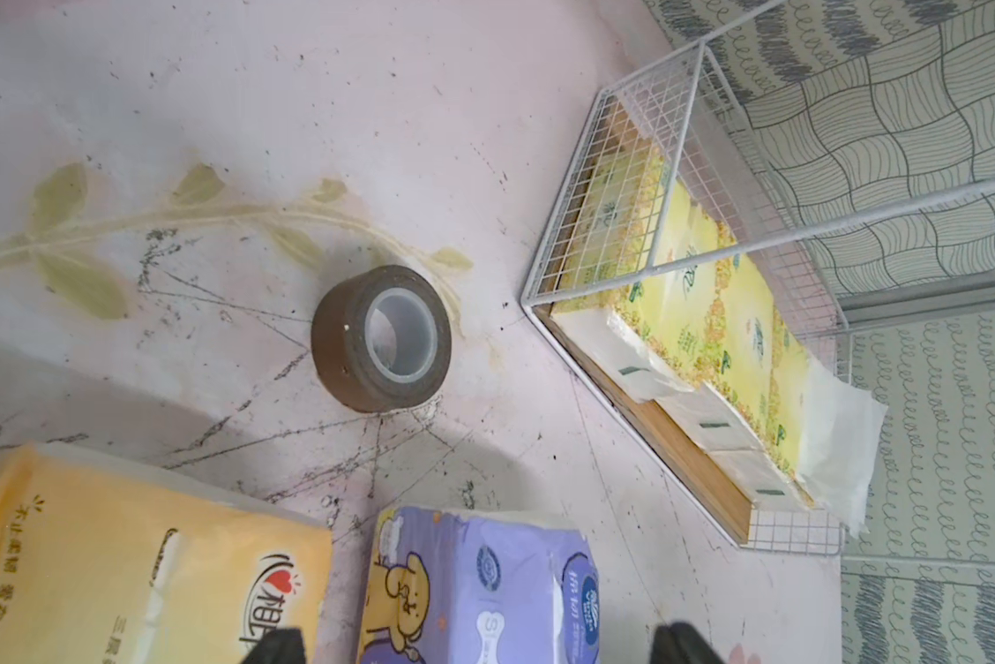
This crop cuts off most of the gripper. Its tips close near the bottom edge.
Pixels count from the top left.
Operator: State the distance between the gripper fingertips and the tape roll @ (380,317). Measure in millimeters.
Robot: It measures 163 mm.
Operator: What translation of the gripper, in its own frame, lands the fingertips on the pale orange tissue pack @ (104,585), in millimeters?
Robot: Move the gripper 92 mm left, 31 mm down and 41 mm forward.
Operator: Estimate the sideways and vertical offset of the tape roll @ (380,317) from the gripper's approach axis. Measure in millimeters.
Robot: The in-plane displacement from the gripper axis to the tape roll @ (380,317) amounts to 40 mm left and 20 mm down.
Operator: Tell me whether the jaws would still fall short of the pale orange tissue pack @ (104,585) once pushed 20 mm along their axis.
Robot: yes
